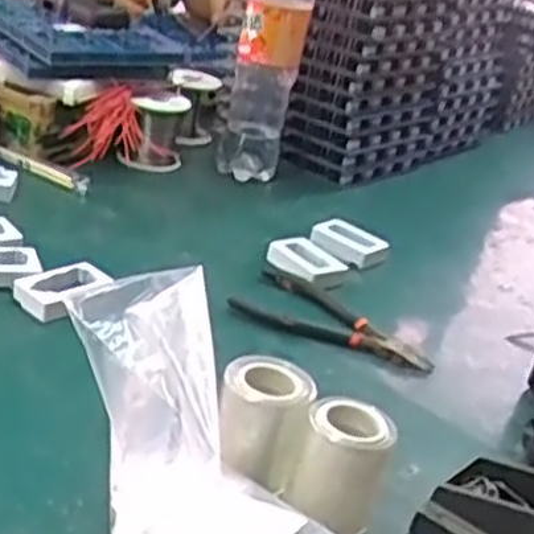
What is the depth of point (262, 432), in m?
0.503
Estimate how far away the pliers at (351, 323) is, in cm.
70.0
